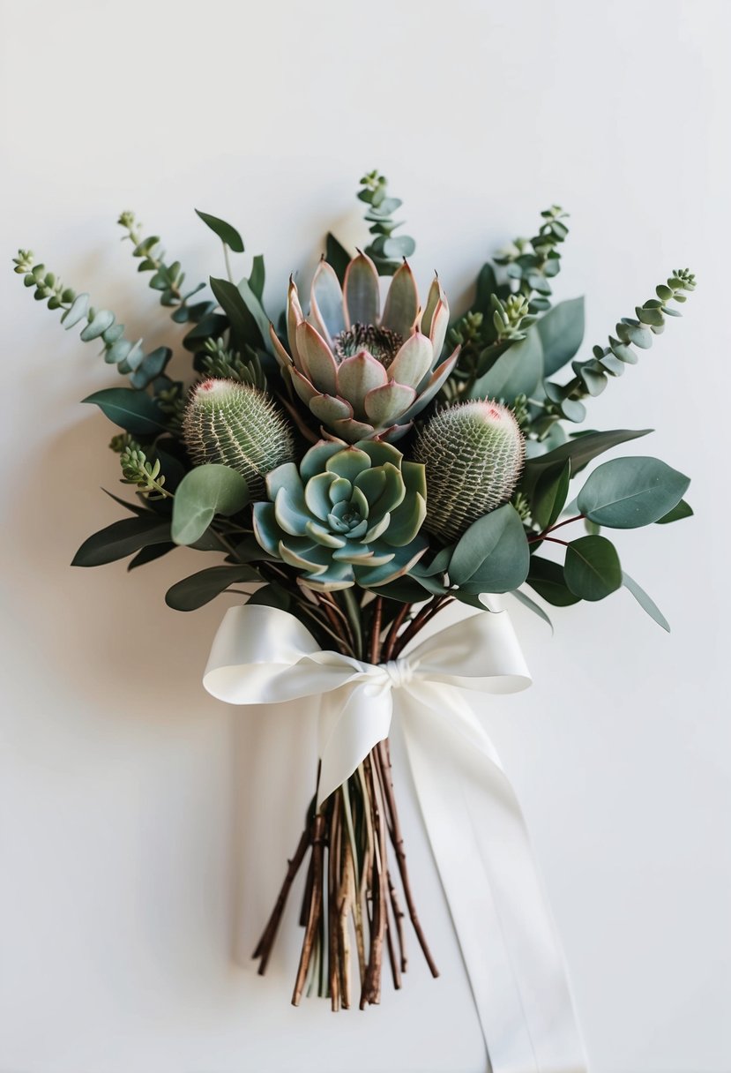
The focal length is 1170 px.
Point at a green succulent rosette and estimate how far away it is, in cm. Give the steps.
Position in the image: (344, 515)
Endpoints: (254, 526), (426, 505)
Size in pixels = √((426 - 254)² + (526 - 505)²) = 173 px
Real size ≈ 9.3 cm
Distance from the camera = focal length × real size / size in pixels = 1170 × 9.3 / 173 = 62.9 cm
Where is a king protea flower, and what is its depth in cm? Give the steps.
Position in the image: (364, 350)
Endpoints: (354, 258), (379, 438)
Size in pixels = √((379 - 354)² + (438 - 258)²) = 182 px
Real size ≈ 10.2 cm
Distance from the camera = focal length × real size / size in pixels = 1170 × 10.2 / 182 = 65.6 cm
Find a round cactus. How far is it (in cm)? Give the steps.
Position in the image: (468, 463)
Endpoints: (443, 539), (491, 401)
Size in pixels = √((491 - 443)² + (539 - 401)²) = 146 px
Real size ≈ 8.0 cm
Distance from the camera = focal length × real size / size in pixels = 1170 × 8.0 / 146 = 64.1 cm
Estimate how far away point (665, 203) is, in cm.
79.5
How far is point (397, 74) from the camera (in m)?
0.78
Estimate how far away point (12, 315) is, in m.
0.76
